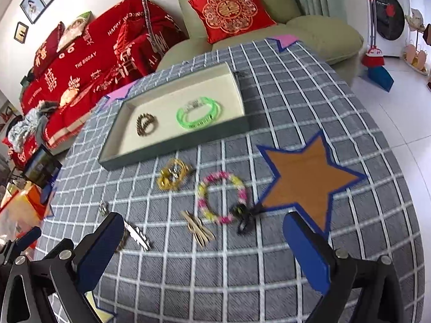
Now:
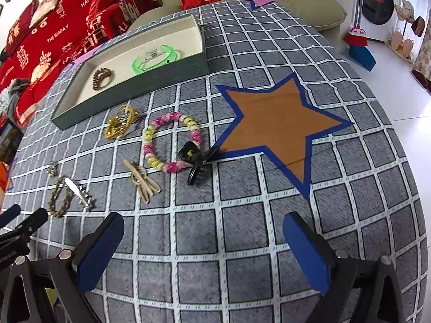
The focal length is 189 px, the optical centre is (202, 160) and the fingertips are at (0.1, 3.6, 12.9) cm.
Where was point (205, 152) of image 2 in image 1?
[250, 208]
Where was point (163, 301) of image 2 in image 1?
[214, 321]
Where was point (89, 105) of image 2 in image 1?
[138, 154]
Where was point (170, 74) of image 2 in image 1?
[215, 132]
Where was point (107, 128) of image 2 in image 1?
[159, 179]
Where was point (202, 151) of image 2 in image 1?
[248, 207]
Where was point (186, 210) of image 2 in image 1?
[236, 254]
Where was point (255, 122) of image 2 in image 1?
[289, 182]
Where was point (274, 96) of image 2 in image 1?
[305, 158]
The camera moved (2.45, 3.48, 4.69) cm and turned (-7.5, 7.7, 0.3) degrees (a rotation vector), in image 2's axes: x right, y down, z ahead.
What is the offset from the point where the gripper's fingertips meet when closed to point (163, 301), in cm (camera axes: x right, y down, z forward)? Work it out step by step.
Same point in image 1: (214, 321)
Lens distortion: too large to triangulate
Estimated depth ≈ 12.2 cm
Right of the camera ≈ -3.2 cm
Down from the camera ≈ 11.6 cm
Offset = (right, down, depth) - fingertips = (-3.2, 11.6, 12.2) - (0.1, 3.6, 12.9) = (-3.3, 8.0, -0.7) cm
Would closing now pinch that exact spot? no
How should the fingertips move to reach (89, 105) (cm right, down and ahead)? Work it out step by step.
Same point in image 1: (138, 154)
Lens distortion: too large to triangulate
Estimated depth ≈ 24.6 cm
Right of the camera ≈ -17.7 cm
Down from the camera ≈ -8.6 cm
Offset = (right, down, depth) - fingertips = (-17.7, -8.6, 24.6) - (0.1, 3.6, 12.9) = (-17.8, -12.2, 11.7) cm
Would closing now pinch that exact spot? no
